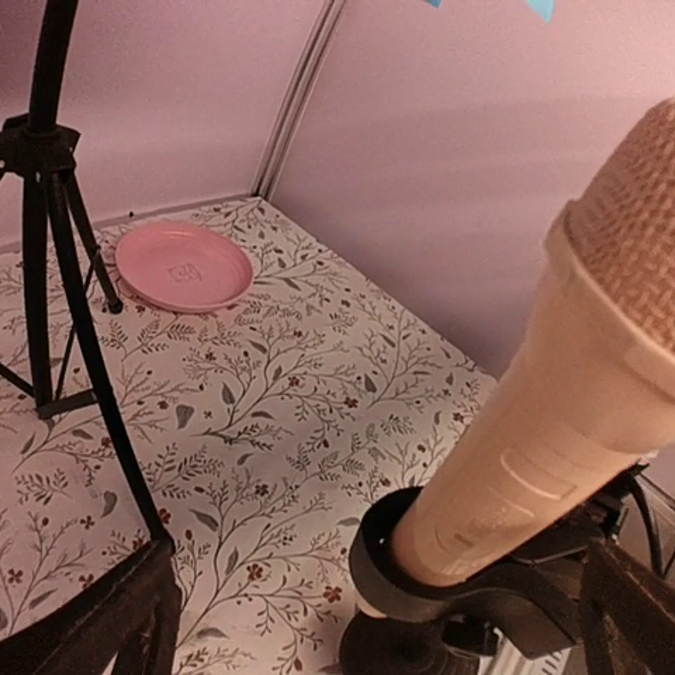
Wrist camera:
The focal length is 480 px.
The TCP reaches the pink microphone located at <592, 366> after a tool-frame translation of 3 cm to the right, 5 cm up and 0 cm back.
